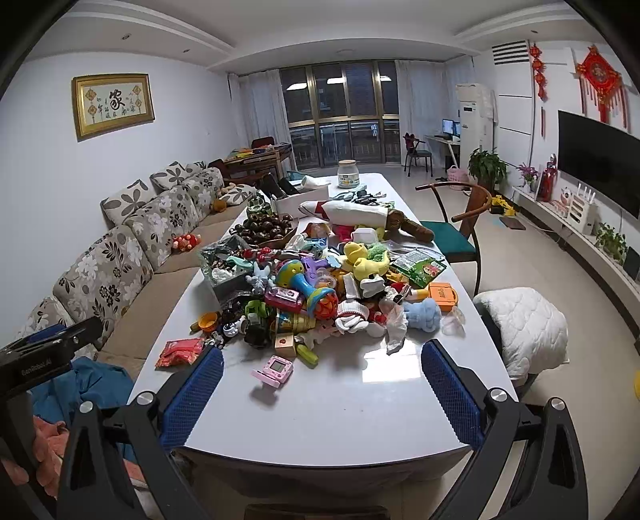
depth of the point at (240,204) 2.64 m
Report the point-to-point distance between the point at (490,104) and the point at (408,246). 3.84 m
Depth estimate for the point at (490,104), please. 2.41 m
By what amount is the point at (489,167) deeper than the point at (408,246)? 1.93 m
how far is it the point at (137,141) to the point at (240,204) 1.42 m
